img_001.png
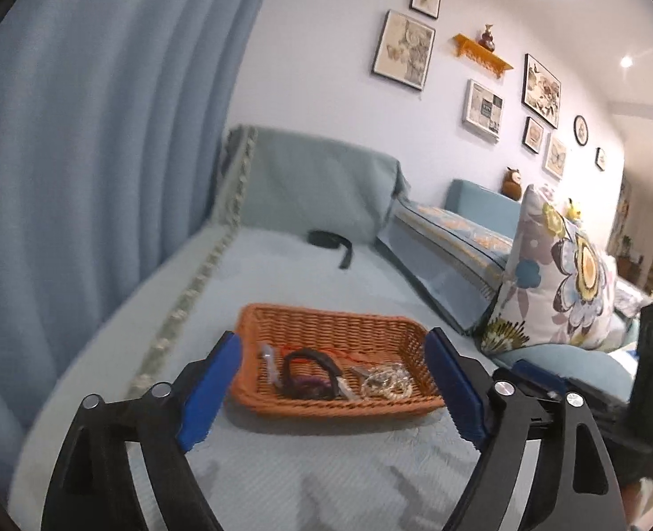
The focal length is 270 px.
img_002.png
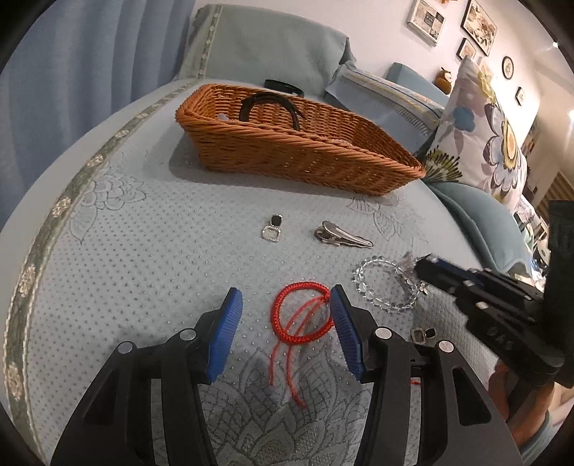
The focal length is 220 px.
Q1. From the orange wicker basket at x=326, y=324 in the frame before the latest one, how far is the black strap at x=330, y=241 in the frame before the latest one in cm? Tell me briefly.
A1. I'd say 69.8 cm.

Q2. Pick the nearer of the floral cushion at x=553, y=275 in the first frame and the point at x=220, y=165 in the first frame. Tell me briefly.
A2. That's the floral cushion at x=553, y=275 in the first frame.

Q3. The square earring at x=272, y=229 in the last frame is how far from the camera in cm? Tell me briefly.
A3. I'd estimate 17.6 cm.

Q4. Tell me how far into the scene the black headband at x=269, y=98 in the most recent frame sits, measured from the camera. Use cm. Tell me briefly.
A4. Approximately 19.0 cm.

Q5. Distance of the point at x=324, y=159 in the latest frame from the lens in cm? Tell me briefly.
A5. Roughly 20.0 cm.

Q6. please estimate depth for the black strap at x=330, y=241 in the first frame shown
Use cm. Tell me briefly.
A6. About 108.7 cm.

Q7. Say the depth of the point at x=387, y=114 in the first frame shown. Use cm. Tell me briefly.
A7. 123.7 cm from the camera.

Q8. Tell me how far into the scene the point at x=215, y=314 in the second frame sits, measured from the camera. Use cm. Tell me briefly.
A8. The point at x=215, y=314 in the second frame sits about 9.1 cm away.

